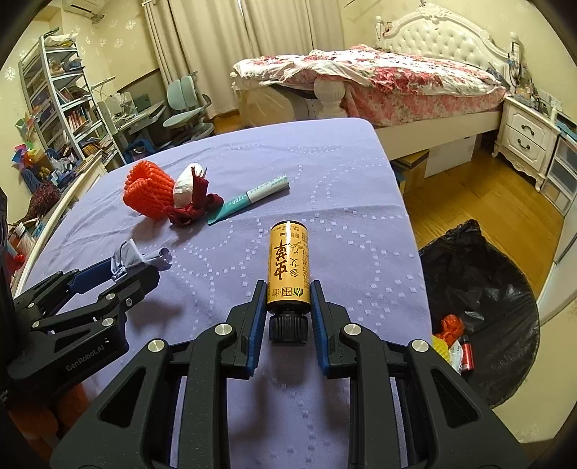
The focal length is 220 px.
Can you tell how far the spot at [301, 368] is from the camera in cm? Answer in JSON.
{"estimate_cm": 11.3}

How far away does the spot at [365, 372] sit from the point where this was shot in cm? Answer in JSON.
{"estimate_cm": 5.6}

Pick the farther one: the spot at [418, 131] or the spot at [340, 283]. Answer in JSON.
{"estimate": "spot at [418, 131]"}

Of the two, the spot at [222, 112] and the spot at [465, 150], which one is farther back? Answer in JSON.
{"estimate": "spot at [222, 112]"}

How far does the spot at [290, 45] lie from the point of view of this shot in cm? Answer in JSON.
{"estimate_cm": 213.1}

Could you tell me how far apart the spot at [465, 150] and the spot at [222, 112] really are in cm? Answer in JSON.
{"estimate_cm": 271.8}

